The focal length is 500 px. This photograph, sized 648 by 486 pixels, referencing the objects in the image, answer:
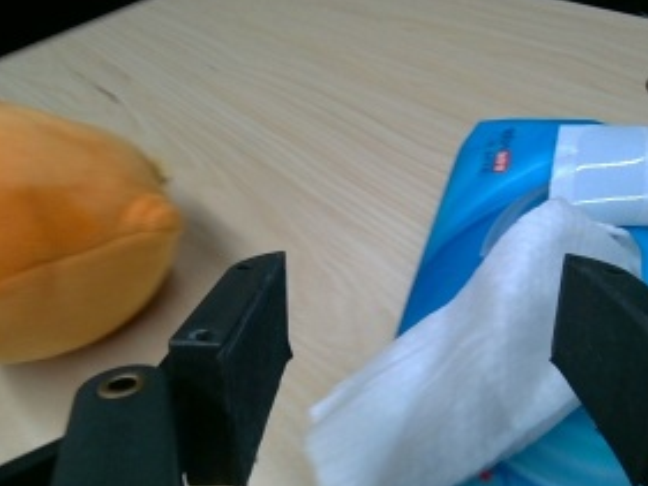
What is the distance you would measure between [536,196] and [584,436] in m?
0.08

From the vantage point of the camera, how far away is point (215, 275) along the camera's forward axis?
27.4cm

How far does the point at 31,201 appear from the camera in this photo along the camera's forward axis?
0.629 ft

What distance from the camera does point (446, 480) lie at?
0.373ft

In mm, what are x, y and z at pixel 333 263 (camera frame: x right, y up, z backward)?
(5, -11, -262)

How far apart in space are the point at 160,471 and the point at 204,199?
27.8 cm

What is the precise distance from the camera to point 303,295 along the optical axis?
25.1cm

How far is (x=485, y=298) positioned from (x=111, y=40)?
53.0 cm

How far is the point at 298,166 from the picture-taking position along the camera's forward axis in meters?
0.33

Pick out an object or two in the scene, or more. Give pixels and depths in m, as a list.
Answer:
- white wipe (485,344): 0.124 m

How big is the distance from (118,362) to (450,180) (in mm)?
175

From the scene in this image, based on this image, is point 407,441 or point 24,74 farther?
point 24,74

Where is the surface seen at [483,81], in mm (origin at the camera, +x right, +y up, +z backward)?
(116, 117, -356)

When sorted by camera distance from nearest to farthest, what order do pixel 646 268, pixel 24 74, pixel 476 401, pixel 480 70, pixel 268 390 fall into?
pixel 268 390
pixel 476 401
pixel 646 268
pixel 480 70
pixel 24 74

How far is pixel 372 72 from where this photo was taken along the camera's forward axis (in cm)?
39.3

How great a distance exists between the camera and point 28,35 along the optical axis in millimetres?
615

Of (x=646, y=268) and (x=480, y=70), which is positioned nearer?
(x=646, y=268)

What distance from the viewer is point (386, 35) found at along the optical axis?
1.429 ft
